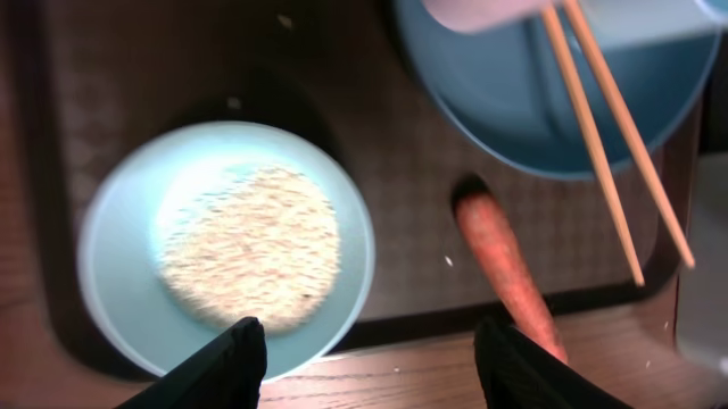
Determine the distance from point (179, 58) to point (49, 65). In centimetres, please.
5.7 centimetres.
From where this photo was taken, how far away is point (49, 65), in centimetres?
17.3 centimetres.
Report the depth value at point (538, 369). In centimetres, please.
6.4 centimetres.
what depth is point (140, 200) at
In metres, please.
0.175 metres.
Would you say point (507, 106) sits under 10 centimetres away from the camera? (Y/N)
N.
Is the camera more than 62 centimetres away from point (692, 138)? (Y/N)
N.
